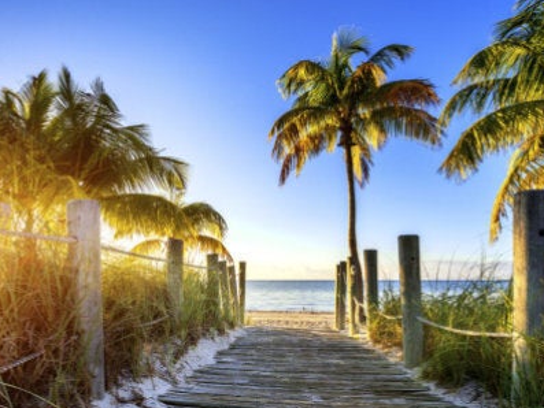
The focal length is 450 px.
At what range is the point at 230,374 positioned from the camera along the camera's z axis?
4023 mm

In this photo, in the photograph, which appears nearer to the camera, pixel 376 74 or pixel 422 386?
pixel 422 386

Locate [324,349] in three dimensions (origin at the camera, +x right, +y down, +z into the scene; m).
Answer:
(0.64, 1.83, 5.69)

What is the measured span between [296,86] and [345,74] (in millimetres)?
1459

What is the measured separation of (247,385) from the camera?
3.60m

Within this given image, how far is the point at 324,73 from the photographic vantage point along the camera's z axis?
1214 cm

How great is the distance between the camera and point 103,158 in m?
10.7

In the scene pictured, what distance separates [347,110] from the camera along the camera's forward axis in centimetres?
1213

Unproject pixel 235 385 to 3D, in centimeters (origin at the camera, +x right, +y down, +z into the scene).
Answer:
(-30, 146, 359)

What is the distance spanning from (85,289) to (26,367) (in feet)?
1.77

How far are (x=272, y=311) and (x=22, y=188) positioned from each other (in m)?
27.5

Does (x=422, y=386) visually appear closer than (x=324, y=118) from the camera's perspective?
Yes

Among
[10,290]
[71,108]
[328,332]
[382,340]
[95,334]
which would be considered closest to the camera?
[10,290]

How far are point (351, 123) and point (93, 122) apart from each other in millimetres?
6663

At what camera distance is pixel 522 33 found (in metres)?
9.30

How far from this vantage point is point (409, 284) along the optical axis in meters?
4.90

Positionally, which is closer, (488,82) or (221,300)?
(221,300)

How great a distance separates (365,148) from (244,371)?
1206 cm

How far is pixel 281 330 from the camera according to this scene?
8385 mm

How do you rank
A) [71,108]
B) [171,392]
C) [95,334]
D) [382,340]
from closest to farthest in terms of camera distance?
[95,334] → [171,392] → [382,340] → [71,108]

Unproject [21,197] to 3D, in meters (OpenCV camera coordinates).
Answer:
(-1.70, -0.04, 2.91)

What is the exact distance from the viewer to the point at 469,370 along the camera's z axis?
3585 millimetres

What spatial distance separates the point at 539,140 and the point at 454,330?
10714 mm
